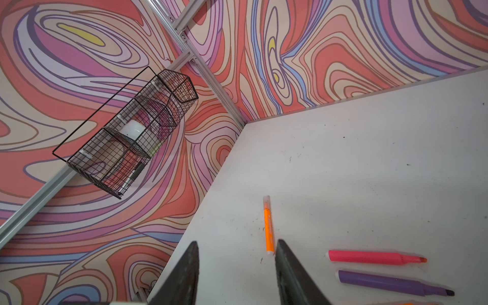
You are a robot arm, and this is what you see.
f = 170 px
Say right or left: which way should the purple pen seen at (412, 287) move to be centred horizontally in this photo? left
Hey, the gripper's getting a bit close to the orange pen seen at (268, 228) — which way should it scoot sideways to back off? left
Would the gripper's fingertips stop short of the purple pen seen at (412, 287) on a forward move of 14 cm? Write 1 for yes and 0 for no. 0
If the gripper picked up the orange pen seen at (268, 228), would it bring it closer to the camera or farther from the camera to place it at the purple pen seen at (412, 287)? closer
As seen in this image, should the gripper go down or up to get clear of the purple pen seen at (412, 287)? up
